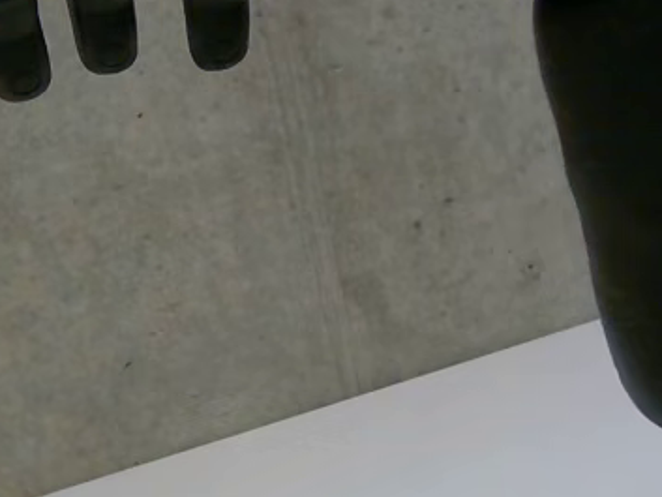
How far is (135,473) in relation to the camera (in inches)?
26.38

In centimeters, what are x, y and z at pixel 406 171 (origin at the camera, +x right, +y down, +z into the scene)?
(7.1, -7.3, 73.6)

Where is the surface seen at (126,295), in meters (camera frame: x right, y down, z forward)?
(-0.189, 0.043, 0.665)

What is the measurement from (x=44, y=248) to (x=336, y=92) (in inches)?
11.98

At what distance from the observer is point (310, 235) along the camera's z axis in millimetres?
714

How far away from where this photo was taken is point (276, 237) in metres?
0.704

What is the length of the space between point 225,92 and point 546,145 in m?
0.331

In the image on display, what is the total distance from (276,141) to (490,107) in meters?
0.217

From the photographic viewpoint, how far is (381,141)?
724 mm

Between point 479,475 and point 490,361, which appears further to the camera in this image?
point 490,361

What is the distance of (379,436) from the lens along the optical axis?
65.3 cm

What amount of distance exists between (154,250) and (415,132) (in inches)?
10.80

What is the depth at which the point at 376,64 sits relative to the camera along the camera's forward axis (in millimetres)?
712

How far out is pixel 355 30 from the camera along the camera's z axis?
2.300 ft

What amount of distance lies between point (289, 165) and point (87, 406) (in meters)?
0.296

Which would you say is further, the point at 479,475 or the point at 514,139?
the point at 514,139

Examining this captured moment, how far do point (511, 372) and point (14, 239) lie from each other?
485mm

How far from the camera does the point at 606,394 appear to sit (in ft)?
2.128

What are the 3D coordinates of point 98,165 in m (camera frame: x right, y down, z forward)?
(-0.207, -0.074, 0.643)

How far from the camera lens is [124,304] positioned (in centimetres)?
66.5
